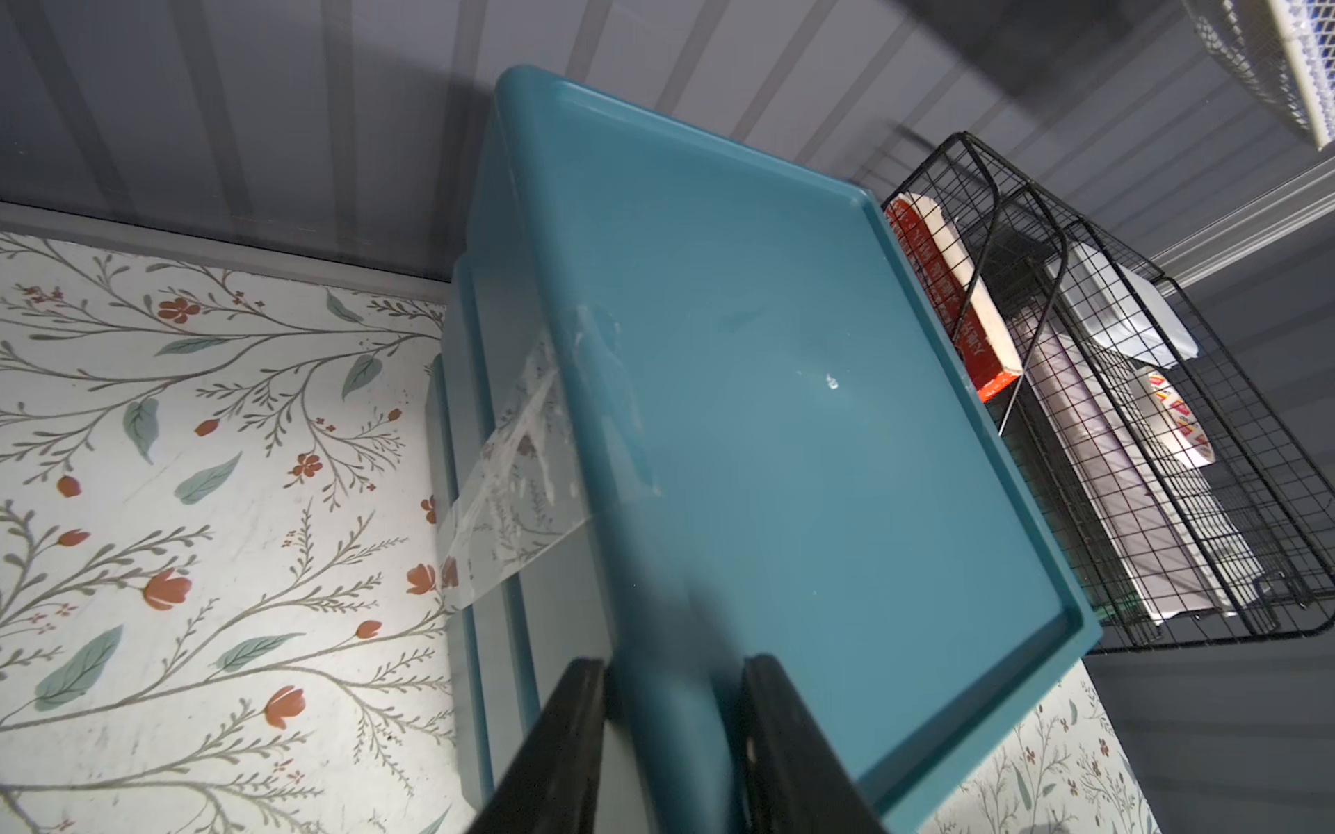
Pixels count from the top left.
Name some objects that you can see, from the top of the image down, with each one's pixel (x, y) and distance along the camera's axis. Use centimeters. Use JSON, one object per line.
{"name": "white plastic container", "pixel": [1121, 317], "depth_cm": 35.7}
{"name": "red and white box", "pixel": [988, 352], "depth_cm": 25.7}

